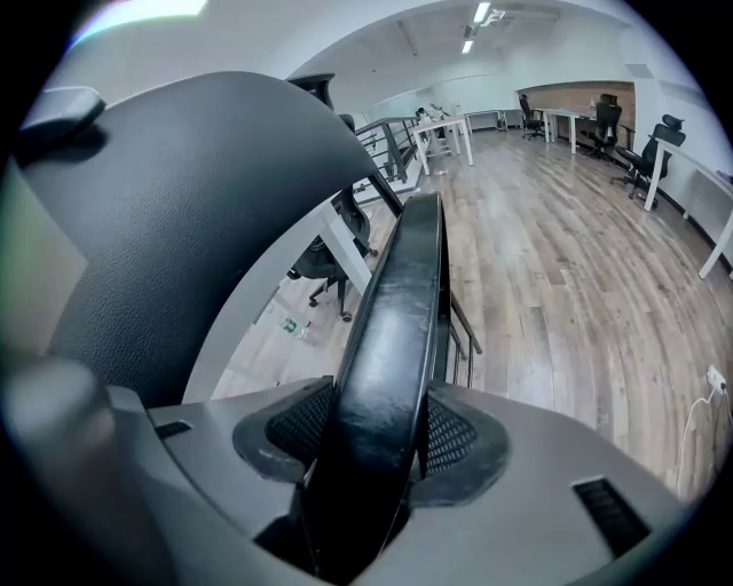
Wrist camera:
Question: Estimate the distance from the camera to the spot at (286, 380).
[A] 1.85m
[B] 1.02m
[C] 0.56m
[D] 0.31m
Answer: B

Question: Estimate the distance from the camera to the spot at (441, 161).
[A] 1.37m
[B] 10.55m
[C] 5.35m
[D] 2.71m
Answer: D

Question: Estimate the distance from the camera to the spot at (466, 177).
[A] 1.86m
[B] 0.85m
[C] 0.39m
[D] 0.18m
Answer: A

Question: Estimate the distance from the camera to the spot at (349, 255).
[A] 0.48m
[B] 0.29m
Answer: A

Question: Estimate the distance from the camera to the spot at (428, 183).
[A] 1.27m
[B] 2.13m
[C] 0.45m
[D] 0.75m
Answer: B

Question: Estimate the distance from the camera to the spot at (478, 156).
[A] 8.34m
[B] 15.76m
[C] 4.41m
[D] 2.34m
Answer: D

